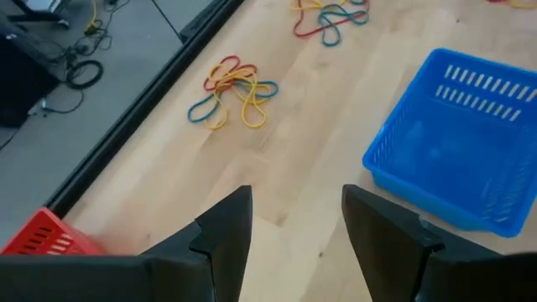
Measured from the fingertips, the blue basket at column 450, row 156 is twenty-three centimetres away.
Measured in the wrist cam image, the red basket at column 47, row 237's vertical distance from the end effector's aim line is thirteen centimetres down.
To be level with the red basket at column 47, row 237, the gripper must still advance fourteen centimetres.
